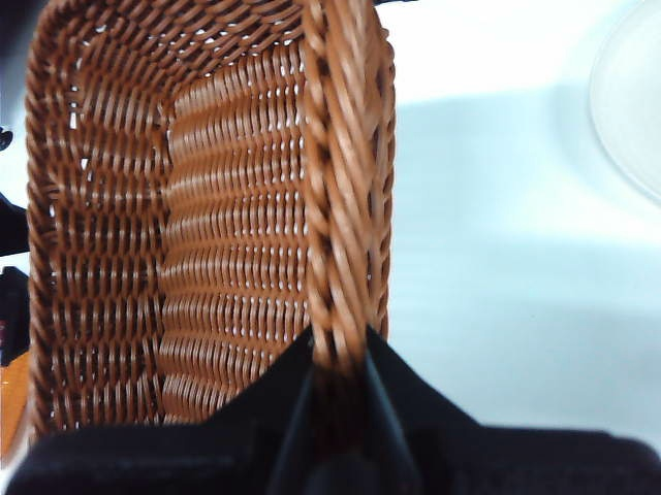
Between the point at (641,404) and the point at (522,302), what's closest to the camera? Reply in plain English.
Pretty sure it's the point at (641,404).

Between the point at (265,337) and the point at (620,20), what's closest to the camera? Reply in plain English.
Pretty sure it's the point at (265,337).

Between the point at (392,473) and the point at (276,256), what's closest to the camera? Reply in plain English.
Pretty sure it's the point at (392,473).

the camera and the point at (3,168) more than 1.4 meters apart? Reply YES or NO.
NO.

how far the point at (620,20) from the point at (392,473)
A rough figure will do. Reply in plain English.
About 0.40 meters, straight-line.

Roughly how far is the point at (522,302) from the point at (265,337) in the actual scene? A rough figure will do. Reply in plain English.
0.18 meters or so.

